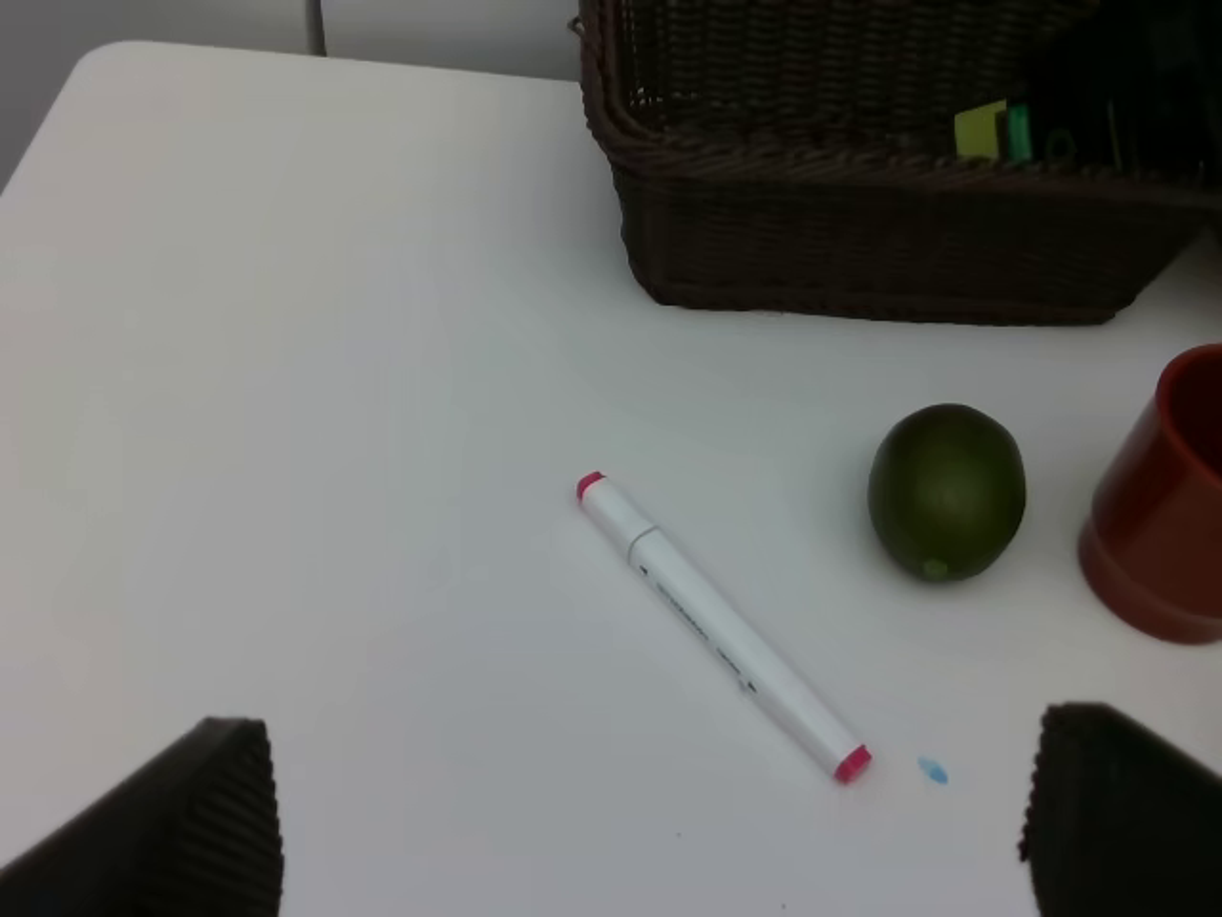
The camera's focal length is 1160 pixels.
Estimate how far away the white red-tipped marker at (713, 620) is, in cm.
45.6
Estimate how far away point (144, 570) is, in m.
0.442
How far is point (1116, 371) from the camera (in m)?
0.572
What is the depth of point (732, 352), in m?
0.555
